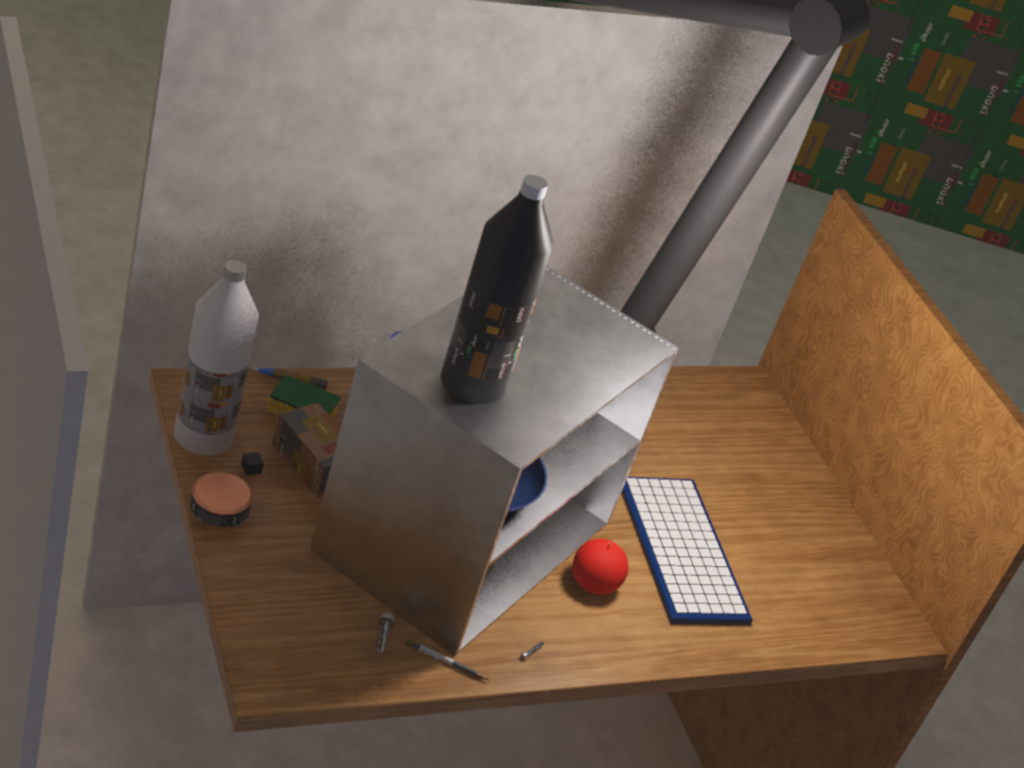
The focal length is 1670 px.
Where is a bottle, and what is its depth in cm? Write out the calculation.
Position in the image: (216, 364)
Edges: (188, 352), (248, 362)
Span in pixels = √((248 − 188)² + (362 − 352)²) = 61 px
True span ≈ 8.5 cm
Depth = focal length × true span / span in pixels = 1670 × 8.5 / 61 = 232.7 cm
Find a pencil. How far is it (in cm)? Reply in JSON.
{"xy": [445, 659], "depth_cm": 224.5}
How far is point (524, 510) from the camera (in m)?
2.259
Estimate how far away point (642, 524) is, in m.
2.554
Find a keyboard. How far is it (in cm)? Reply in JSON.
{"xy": [684, 552], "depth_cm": 252.4}
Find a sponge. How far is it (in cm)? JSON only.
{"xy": [300, 397], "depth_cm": 255.0}
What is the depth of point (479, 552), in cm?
215.5
